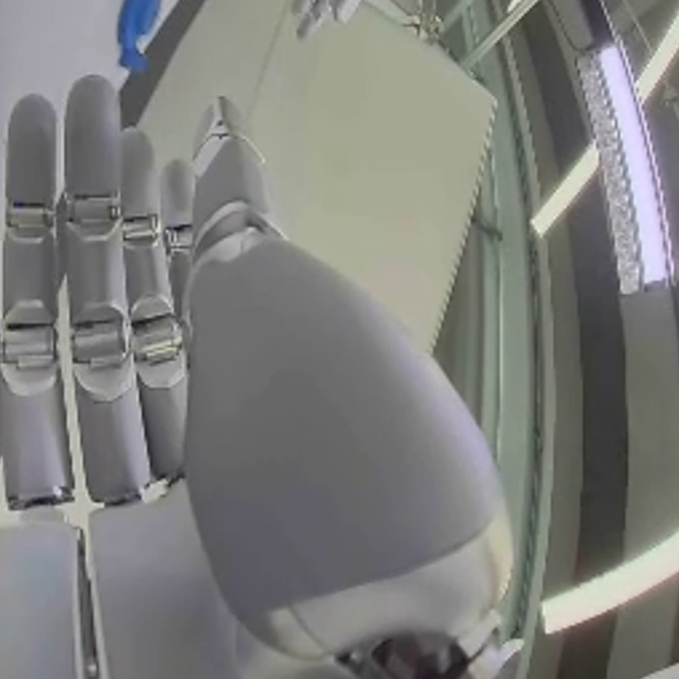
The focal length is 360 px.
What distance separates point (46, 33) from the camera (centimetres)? Roughly 12 centimetres
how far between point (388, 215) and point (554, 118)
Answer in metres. Roughly 1.96 metres
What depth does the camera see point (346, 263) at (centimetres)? Roughly 124 centimetres
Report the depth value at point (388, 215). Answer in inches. Roughly 49 inches
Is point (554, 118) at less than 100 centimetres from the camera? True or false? False
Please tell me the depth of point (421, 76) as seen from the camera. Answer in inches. Roughly 45 inches
